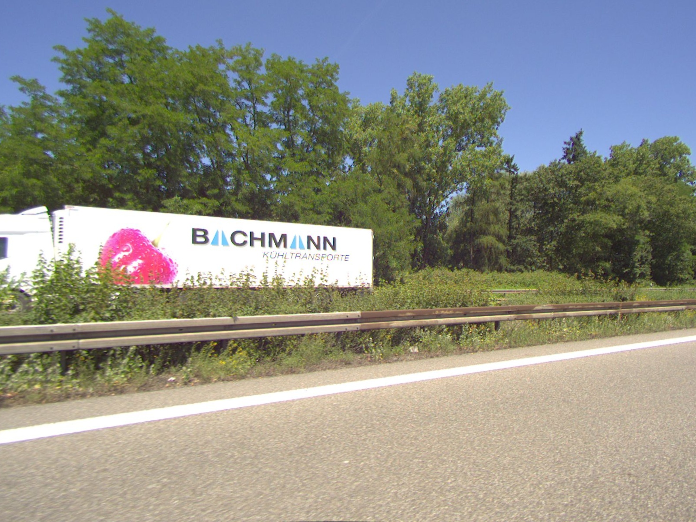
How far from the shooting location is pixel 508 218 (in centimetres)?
5943

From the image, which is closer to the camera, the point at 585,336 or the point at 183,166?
the point at 585,336

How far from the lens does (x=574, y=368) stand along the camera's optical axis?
6488 millimetres

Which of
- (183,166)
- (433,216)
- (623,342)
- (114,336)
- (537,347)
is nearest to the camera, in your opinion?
(114,336)

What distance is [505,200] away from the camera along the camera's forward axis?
60948mm

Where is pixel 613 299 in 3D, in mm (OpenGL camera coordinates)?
(6926, -985, -11376)

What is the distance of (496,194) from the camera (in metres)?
60.5

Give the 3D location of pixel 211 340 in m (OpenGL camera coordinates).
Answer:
(-1.90, -1.07, -5.91)

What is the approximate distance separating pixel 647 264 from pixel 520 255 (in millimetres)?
22610

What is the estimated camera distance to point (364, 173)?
3777 centimetres

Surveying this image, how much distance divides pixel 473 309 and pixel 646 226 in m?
71.2

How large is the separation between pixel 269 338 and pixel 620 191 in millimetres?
61225

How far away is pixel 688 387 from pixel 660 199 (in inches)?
2744

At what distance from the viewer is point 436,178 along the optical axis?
176ft

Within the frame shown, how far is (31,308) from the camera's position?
5479mm

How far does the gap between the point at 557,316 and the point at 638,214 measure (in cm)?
5230

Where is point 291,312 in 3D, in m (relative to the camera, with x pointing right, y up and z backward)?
(-0.93, -0.81, -6.97)

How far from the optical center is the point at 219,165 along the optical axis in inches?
1273

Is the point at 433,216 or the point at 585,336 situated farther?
the point at 433,216

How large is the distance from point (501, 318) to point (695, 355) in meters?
3.44

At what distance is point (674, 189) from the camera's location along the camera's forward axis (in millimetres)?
67219

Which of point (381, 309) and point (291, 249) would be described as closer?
point (381, 309)

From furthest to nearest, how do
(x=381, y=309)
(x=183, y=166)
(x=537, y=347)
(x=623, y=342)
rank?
(x=183, y=166)
(x=623, y=342)
(x=537, y=347)
(x=381, y=309)
